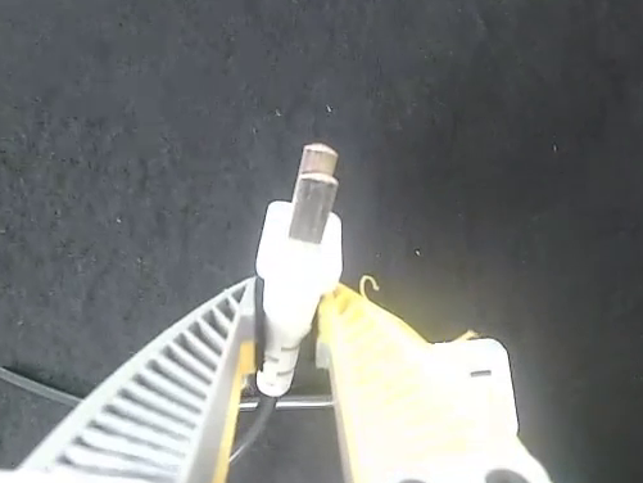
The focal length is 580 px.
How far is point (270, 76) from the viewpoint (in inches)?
8.93

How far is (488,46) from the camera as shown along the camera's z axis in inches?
8.42

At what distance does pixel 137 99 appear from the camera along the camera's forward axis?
0.235 m

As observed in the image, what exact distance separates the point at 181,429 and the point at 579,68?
0.618 feet

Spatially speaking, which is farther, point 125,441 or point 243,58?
point 243,58

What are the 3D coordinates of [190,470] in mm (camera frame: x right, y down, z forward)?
(-17, 31, 80)

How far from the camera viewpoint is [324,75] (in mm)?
223

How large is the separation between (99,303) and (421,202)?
129 millimetres

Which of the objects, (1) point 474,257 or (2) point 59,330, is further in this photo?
(2) point 59,330

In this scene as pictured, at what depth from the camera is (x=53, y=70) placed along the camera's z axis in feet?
0.795

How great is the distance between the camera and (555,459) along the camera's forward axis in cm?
19.8

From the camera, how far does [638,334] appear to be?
197mm

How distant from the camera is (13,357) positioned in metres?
0.233

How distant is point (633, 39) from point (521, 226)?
7.9 centimetres

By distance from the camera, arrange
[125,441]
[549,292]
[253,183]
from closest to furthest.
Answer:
1. [125,441]
2. [549,292]
3. [253,183]

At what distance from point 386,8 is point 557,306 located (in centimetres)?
12.7

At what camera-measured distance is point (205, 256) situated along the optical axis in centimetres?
22.4

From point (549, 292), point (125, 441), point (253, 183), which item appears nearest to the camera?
point (125, 441)

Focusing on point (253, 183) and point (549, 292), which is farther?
point (253, 183)

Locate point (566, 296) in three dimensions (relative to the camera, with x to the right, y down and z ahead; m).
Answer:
(0.084, 0.019, 0.202)

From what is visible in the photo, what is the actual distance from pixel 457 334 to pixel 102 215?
14.4cm

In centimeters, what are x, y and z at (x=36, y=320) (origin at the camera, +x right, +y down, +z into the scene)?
(-11.2, 3.1, 23.3)
